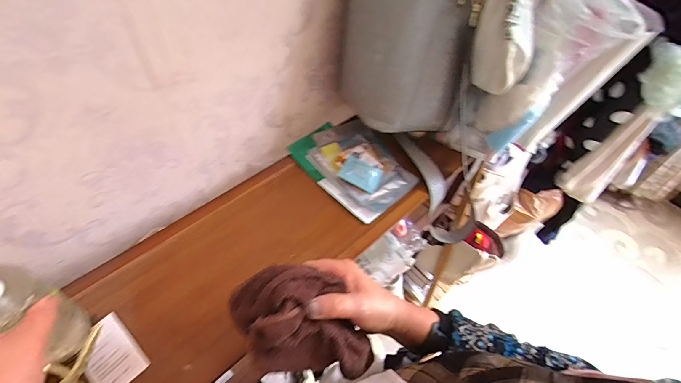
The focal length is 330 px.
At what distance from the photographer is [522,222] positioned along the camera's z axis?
1.131 meters

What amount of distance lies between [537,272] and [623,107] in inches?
36.68

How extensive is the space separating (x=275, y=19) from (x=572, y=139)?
37.98 inches

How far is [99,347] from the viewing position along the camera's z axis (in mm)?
409

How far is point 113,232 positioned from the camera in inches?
19.13

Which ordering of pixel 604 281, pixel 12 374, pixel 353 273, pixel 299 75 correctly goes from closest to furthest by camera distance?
pixel 12 374 → pixel 353 273 → pixel 299 75 → pixel 604 281

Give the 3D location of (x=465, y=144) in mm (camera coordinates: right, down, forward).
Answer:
(225, -84, 602)

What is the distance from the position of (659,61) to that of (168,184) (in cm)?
99.7

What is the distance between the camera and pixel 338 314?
0.338m

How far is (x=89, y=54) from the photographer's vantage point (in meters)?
0.331

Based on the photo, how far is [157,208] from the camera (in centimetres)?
52.0

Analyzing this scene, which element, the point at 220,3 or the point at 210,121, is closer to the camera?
the point at 220,3

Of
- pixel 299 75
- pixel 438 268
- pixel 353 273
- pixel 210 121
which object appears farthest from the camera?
pixel 438 268

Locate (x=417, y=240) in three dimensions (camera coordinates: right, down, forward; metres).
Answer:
(0.165, 0.104, 0.714)

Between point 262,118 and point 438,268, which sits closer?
point 262,118

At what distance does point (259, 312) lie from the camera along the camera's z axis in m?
0.305

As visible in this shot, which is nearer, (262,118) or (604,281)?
(262,118)

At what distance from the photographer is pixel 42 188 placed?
1.245 feet

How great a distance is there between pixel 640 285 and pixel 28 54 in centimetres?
219.6

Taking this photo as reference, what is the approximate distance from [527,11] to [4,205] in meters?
0.674

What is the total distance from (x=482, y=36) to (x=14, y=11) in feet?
1.695

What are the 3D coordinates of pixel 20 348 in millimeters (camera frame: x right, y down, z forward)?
(-256, 125, 268)

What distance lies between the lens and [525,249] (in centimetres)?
150.6
